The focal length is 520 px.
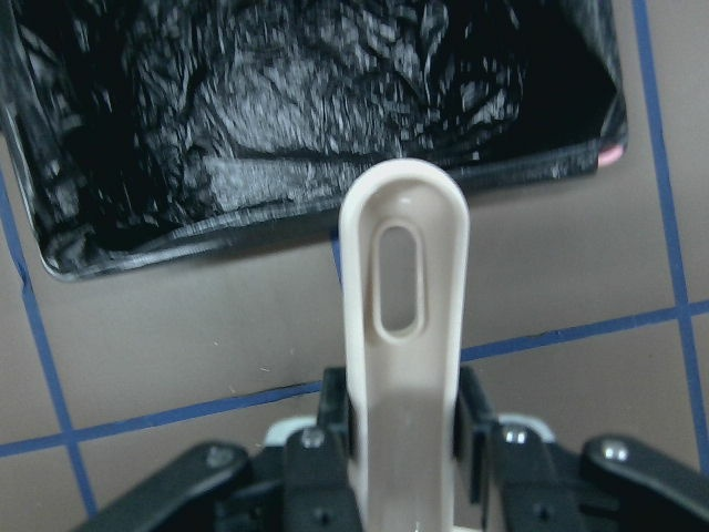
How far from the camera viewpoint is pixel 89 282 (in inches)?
15.10

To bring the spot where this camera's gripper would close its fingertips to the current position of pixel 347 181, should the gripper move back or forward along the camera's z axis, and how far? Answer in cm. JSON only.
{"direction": "forward", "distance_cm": 19.8}

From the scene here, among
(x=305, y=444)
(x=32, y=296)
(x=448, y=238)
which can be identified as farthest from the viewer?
(x=32, y=296)

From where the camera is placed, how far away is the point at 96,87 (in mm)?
349

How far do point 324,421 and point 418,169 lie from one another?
0.065 m

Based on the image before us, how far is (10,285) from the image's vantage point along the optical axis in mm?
384

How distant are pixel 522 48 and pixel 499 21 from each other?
0.077 feet

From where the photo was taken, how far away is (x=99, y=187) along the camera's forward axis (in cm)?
35.0

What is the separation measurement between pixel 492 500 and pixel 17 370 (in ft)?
1.337

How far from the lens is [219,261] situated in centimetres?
38.1

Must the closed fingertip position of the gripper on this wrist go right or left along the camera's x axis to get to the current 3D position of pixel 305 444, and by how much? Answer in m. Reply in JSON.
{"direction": "left", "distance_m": 0.023}

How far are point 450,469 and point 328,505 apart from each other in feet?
0.273

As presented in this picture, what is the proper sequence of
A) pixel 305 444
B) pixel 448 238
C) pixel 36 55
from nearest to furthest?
1. pixel 305 444
2. pixel 448 238
3. pixel 36 55

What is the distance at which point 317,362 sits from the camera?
0.388 metres

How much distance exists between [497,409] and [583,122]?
0.214 metres

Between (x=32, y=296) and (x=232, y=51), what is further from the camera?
(x=32, y=296)

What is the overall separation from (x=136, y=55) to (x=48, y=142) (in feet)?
0.270

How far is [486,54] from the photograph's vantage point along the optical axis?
34.7 cm

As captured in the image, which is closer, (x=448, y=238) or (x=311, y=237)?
(x=448, y=238)

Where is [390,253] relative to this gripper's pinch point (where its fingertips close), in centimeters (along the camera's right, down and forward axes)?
(0.8, -4.7, 21.8)

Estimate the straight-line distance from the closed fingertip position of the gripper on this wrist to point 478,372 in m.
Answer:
0.244

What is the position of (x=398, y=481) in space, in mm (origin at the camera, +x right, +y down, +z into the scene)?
(11, 71, 169)

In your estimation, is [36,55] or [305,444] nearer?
[305,444]

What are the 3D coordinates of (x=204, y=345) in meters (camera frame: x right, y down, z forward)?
(-0.119, 0.060, 0.387)

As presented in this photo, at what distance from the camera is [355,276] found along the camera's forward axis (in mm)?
137

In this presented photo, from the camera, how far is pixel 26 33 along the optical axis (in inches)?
13.27

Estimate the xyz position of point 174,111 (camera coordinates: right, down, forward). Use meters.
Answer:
(-0.129, -0.105, 0.354)
